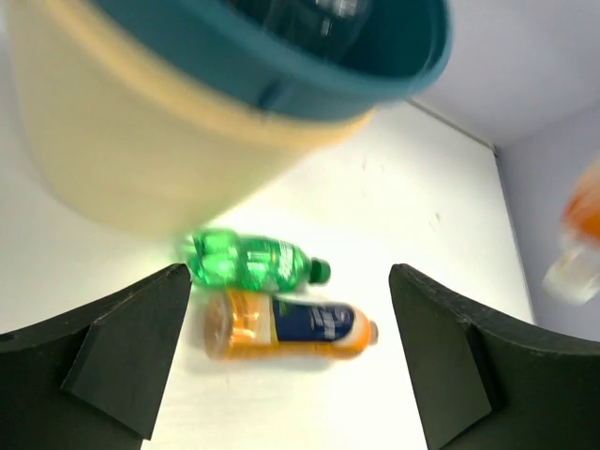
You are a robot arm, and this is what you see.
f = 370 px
If you measured from the camera, would pixel [106, 282] or pixel [399, 130] be closer?
pixel [106, 282]
How far into the scene is pixel [45, 110], counting from the camera?
21.1 centimeters
distance camera pixel [165, 367]
12.5 centimeters
I need to know which of pixel [7, 233] and pixel [394, 191] is farther from the camera.
pixel [394, 191]
Estimate the distance that separates pixel [265, 104] and pixel [394, 191].
49.1 centimeters
Depth estimate for pixel [265, 104], please.
16.0 centimeters
Pixel [106, 282] to pixel [399, 130], how far?
56.8 centimeters
